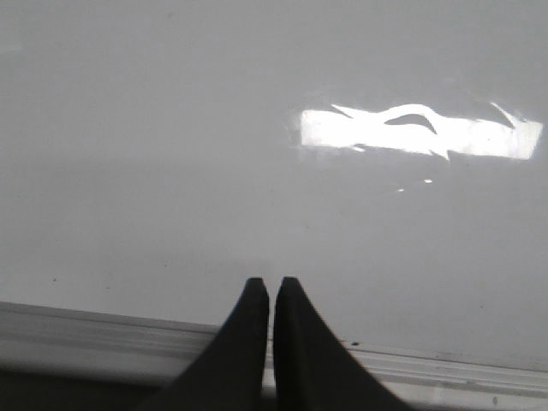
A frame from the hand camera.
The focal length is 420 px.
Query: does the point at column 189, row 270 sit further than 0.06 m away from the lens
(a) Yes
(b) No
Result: a
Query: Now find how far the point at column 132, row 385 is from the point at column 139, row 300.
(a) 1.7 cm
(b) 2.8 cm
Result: b
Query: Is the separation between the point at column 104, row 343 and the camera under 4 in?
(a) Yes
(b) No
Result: b
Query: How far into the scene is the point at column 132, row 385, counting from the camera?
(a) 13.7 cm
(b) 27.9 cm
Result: a
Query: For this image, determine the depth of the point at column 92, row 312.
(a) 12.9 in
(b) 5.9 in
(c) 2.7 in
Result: b
